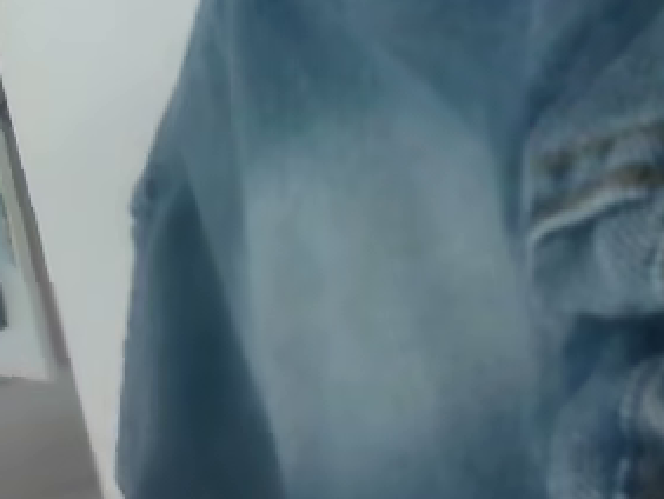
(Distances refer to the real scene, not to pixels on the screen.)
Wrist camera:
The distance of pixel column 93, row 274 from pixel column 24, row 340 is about one hundred one centimetres.
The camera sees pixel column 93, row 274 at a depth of seventy-nine centimetres.
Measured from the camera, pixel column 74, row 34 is seventy-one centimetres away.
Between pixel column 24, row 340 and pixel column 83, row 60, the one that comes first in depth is pixel column 83, row 60.
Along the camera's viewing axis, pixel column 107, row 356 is eighty-one centimetres out.
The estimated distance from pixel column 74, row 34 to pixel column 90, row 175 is eight centimetres.
